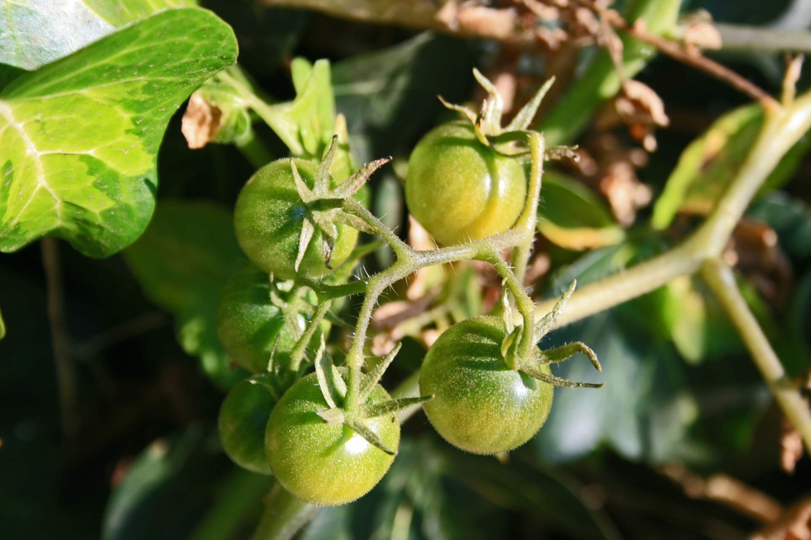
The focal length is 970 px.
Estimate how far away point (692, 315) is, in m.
0.279
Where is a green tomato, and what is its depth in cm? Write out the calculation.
Pixel: (481, 390)
Opposite edges: (442, 334), (520, 444)
Apparent size = √((520 − 442)² + (444 − 334)²) = 135 px
Physical size ≈ 2.4 cm
Distance = focal length × physical size / apparent size = 970 × 2.4 / 135 = 17.2 cm
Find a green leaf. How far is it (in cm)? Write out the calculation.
Pixel: (190, 275)
Opposite edges: (173, 202), (222, 385)
Apparent size = √((222 − 173)² + (385 − 202)²) = 189 px
Physical size ≈ 5.0 cm
Distance = focal length × physical size / apparent size = 970 × 5.0 / 189 = 25.7 cm
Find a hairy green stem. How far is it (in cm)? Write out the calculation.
Pixel: (529, 207)
Opposite edges: (518, 280), (539, 134)
Apparent size = √((539 − 518)² + (280 − 134)²) = 148 px
Physical size ≈ 2.8 cm
Distance = focal length × physical size / apparent size = 970 × 2.8 / 148 = 18.4 cm
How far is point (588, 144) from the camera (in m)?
0.283
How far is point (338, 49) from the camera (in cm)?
28.1
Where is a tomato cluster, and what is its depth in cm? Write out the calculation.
Pixel: (344, 401)
Opposite edges: (285, 486), (477, 123)
Apparent size = √((477 − 285)² + (486 − 123)²) = 411 px
Physical size ≈ 7.4 cm
Distance = focal length × physical size / apparent size = 970 × 7.4 / 411 = 17.5 cm
